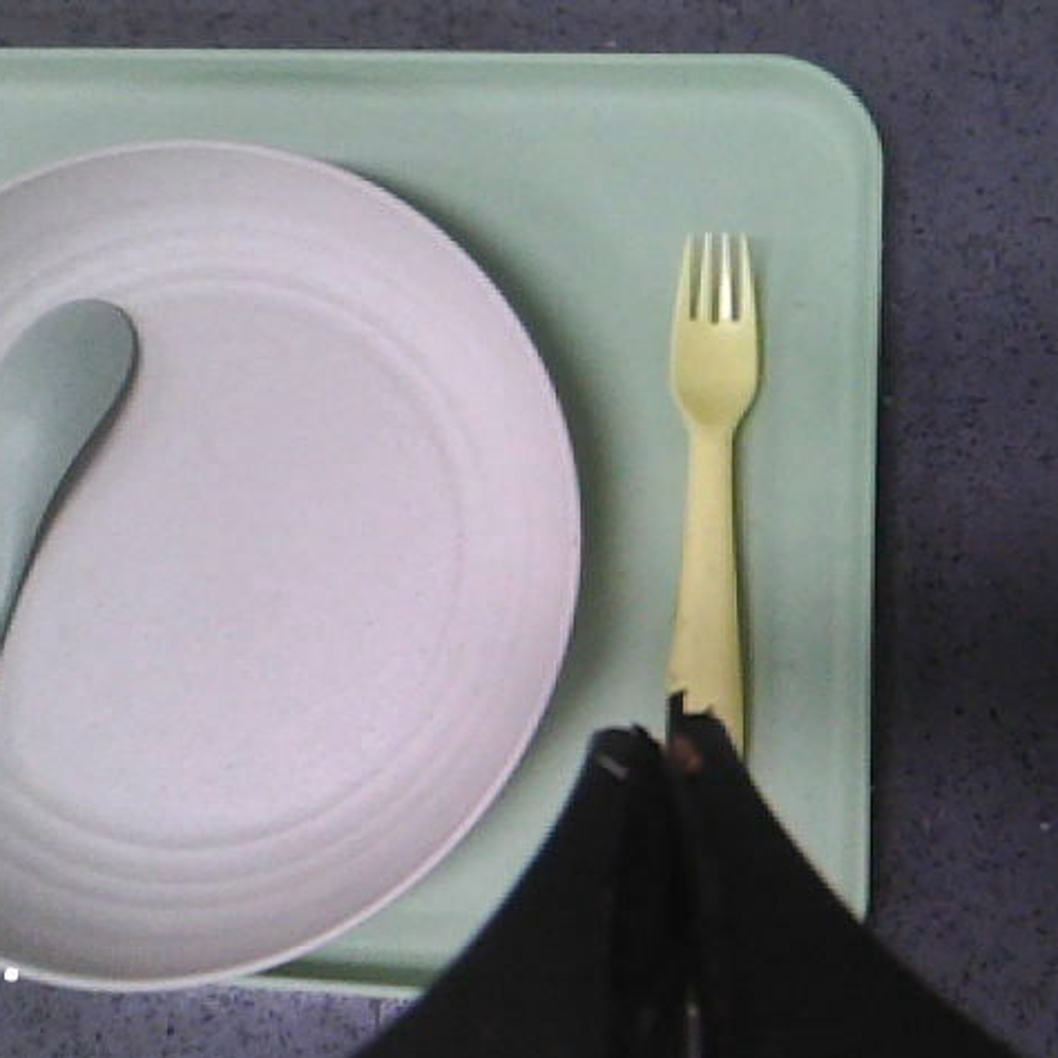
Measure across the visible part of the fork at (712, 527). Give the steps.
True size ≈ 13.8 cm
Edge pixels: (711, 710), (715, 235)
Apparent size = sqrt((715 - 711)^2 + (710 - 235)^2) = 475 px
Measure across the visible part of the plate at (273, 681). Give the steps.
True size ≈ 21.7 cm
Edge pixels: (256, 148), (256, 969)
Apparent size = 969 - 148 = 821 px
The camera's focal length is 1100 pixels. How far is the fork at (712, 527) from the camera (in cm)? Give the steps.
Depth = focal length * true size / apparent size = 1100 * 13.8 / 475 = 32.0 cm
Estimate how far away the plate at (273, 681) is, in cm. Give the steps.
Depth = focal length * true size / apparent size = 1100 * 21.7 / 821 = 29.1 cm
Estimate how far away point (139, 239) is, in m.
0.323
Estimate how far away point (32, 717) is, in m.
0.314
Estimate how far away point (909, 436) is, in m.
0.313
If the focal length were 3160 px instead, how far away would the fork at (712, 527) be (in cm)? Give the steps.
Depth = focal length * true size / apparent size = 3160 * 13.8 / 475 = 91.8 cm
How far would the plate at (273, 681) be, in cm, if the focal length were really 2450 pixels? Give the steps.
Depth = focal length * true size / apparent size = 2450 * 21.7 / 821 = 64.8 cm
